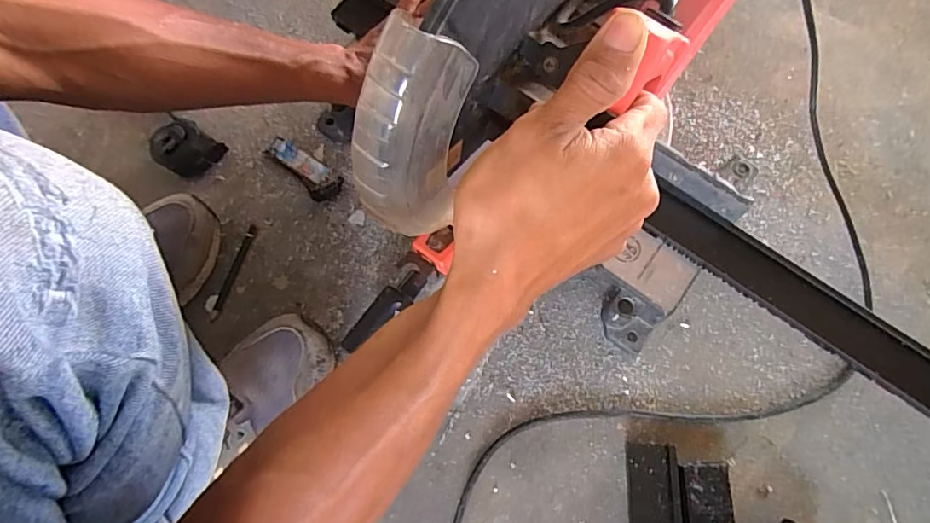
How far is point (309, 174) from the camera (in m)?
0.606
